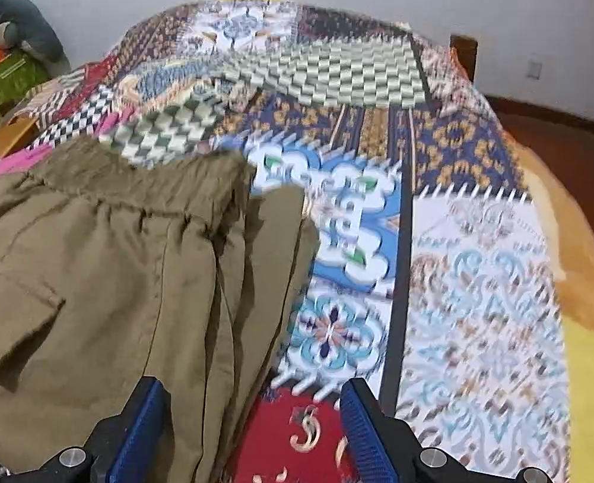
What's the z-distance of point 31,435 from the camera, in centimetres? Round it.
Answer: The camera is 9 centimetres from point 31,435.
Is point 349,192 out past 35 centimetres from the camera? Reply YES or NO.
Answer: NO
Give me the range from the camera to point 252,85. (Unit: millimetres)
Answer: Somewhere near 390 millimetres.
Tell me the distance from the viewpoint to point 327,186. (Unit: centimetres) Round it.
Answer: Depth: 27 centimetres.
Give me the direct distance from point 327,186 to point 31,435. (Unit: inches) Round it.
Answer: I get 9 inches.
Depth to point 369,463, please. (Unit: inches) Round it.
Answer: That's 3 inches.
